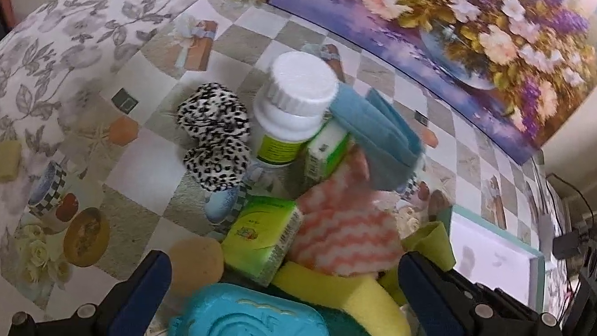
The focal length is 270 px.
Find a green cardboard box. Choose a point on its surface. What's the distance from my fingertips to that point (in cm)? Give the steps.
Where the fingertips would meet: pixel (282, 246), depth ≈ 13.1 cm
Green cardboard box: pixel (262, 236), depth ≈ 19.2 cm
Ahead = object depth - fingertip depth = 19.2 - 13.1 = 6.1 cm
Right of the fingertips ≈ -1.4 cm
Down from the fingertips ≈ 0.9 cm
Straight-line distance = √(ahead² + right² + down²) = √(6.1² + (-1.4)² + 0.9²) = 6.3 cm
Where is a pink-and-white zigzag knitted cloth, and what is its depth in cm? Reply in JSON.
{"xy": [344, 234], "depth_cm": 19.9}
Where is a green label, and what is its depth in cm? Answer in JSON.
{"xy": [280, 150], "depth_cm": 22.4}
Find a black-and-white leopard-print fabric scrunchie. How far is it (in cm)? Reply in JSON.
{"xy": [215, 139], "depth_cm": 22.4}
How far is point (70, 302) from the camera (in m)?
0.157
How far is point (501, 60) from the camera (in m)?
0.310
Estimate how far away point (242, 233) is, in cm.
20.2
